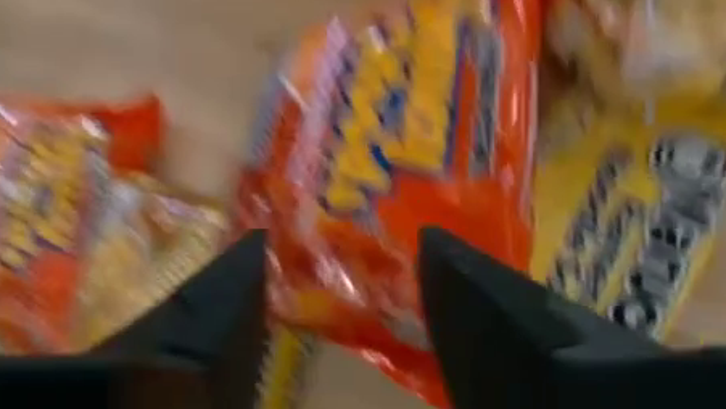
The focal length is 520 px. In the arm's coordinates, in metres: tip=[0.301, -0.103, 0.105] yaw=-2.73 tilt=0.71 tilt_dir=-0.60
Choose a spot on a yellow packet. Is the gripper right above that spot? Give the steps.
Yellow packet: at (651, 214)
Where the gripper would land: (399, 256)
Error right in the image ~ 0.074 m
Error up in the image ~ 0.016 m
Image right, in the arm's axes = (cos(yaw), sin(yaw)) = (cos(-2.73), sin(-2.73)) = (-0.916, -0.400)
Image up, in the arm's axes = (-sin(yaw), cos(yaw)) = (0.400, -0.916)
Move = error right * image right + error up * image up = 0.074 * (-0.916, -0.400) + 0.016 * (0.400, -0.916) = (-0.061, -0.044) m
Goal = tip + move = (0.301, -0.103) + (-0.061, -0.044) = (0.240, -0.147) m
Distance to move = sqrt((-0.061)**2 + (-0.044)**2) = 0.075 m
Lined up (within 0.02 m)? 0.075 >= 0.02, so no
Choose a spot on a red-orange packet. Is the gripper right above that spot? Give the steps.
Red-orange packet: at (417, 158)
Where the gripper would land: (399, 256)
Error right in the image ~ 0.006 m
Error up in the image ~ 0.028 m
Image right, in the arm's axes = (cos(yaw), sin(yaw)) = (cos(-2.73), sin(-2.73)) = (-0.916, -0.400)
Image up, in the arm's axes = (-sin(yaw), cos(yaw)) = (0.400, -0.916)
Move = error right * image right + error up * image up = 0.006 * (-0.916, -0.400) + 0.028 * (0.400, -0.916) = (0.006, -0.028) m
Goal = tip + move = (0.301, -0.103) + (0.006, -0.028) = (0.307, -0.131) m
Distance to move = sqrt(0.006**2 + (-0.028)**2) = 0.029 m
Lined up (within 0.02 m)? 0.029 >= 0.02, so no
